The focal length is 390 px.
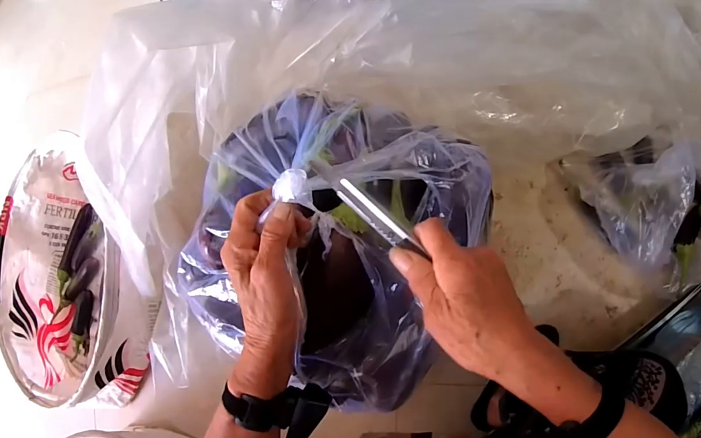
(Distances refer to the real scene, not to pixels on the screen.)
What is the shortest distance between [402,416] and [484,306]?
0.56 meters

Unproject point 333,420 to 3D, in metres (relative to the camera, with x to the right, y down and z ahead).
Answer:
(-0.044, 0.380, 0.676)

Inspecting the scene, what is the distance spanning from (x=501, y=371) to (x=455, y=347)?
0.03 meters

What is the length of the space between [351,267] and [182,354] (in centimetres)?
46.2

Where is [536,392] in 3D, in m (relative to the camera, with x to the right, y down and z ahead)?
(0.114, 0.110, 0.209)

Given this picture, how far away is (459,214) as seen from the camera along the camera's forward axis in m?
0.32

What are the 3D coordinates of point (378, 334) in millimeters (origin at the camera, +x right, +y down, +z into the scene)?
(26, 114, 373)

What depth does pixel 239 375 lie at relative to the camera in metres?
0.31

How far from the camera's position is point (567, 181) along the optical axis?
717mm

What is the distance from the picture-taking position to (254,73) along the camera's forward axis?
22.38 inches

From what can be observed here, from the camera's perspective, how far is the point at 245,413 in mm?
312

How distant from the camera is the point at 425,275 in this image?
0.27 metres

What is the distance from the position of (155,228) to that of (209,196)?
0.530ft

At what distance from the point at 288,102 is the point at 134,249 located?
0.803 ft

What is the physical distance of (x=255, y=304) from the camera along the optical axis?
0.30 m

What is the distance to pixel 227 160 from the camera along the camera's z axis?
484 millimetres

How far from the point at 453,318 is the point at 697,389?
0.41 m

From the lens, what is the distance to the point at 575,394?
0.662 feet
